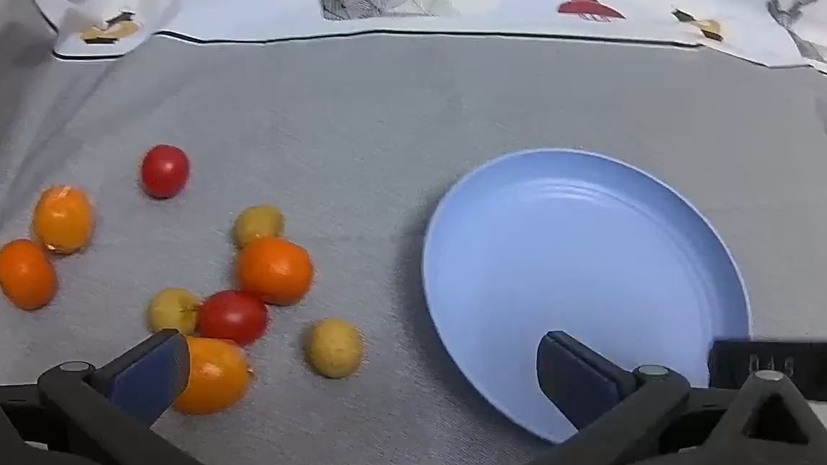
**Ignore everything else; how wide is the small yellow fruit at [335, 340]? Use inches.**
1.1 in

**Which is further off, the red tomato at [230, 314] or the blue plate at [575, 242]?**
The blue plate

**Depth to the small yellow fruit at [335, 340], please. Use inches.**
10.0 in

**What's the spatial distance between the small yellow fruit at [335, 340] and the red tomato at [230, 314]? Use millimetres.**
52 mm

